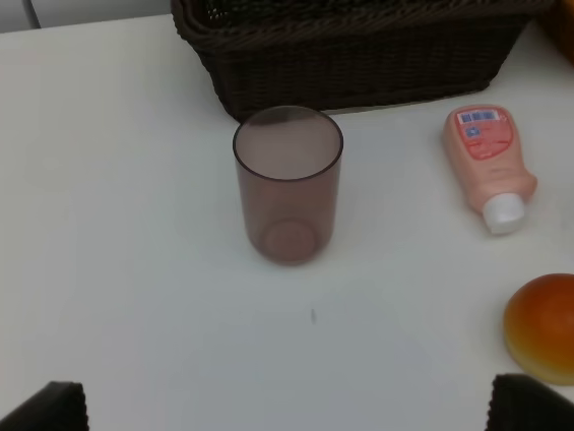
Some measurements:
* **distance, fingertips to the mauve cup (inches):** 11.9
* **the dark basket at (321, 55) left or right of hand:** right
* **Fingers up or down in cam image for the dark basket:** up
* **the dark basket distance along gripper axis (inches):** 15.2
